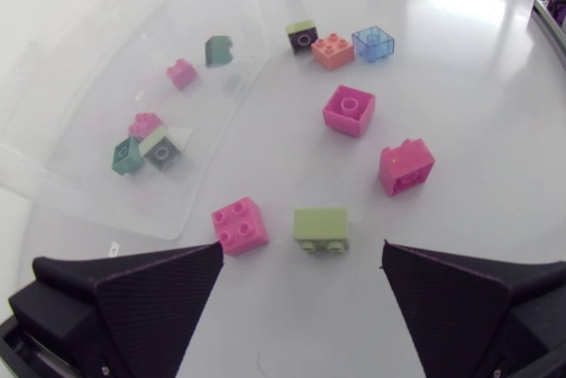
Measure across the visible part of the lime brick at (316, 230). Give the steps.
Real size ≈ 3.1 cm
Edge pixels: (293, 230), (347, 230)
Size in pixels = 347 - 293 = 54 px
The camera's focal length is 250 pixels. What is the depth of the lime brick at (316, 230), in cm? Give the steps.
Distance = focal length * real size / size in pixels = 250 * 3.1 / 54 = 14.4 cm
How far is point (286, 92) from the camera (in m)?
0.23
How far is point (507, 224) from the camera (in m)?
0.14
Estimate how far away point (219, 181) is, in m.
0.21
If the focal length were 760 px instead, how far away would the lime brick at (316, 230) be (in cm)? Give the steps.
Distance = focal length * real size / size in pixels = 760 * 3.1 / 54 = 43.6 cm
